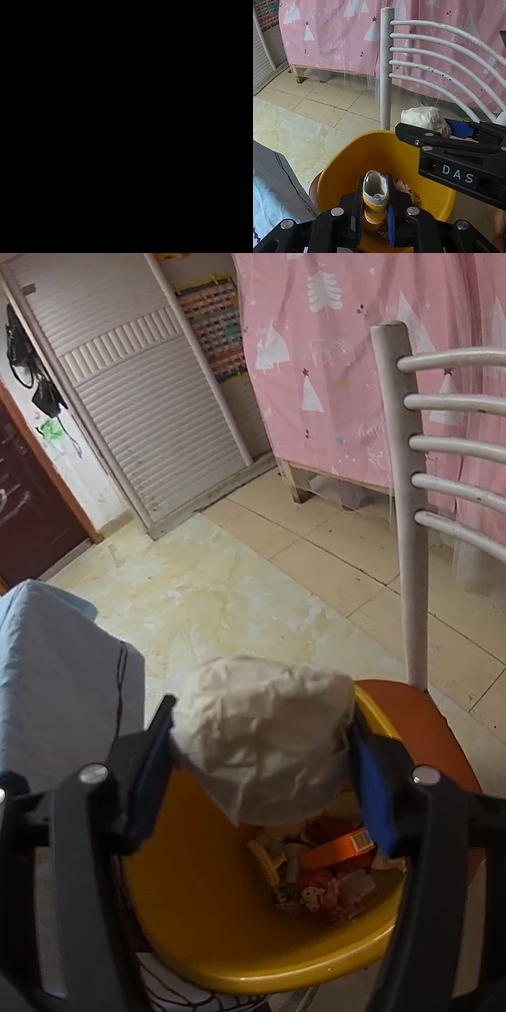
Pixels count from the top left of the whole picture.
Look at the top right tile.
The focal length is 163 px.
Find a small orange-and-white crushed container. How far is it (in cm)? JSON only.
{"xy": [375, 199], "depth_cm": 8.6}
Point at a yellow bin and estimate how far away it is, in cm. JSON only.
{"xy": [334, 171], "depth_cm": 29.9}
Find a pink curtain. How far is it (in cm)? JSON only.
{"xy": [400, 13], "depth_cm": 75.1}
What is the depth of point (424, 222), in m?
0.068
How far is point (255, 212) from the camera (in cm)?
13.2
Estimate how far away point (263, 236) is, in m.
0.117
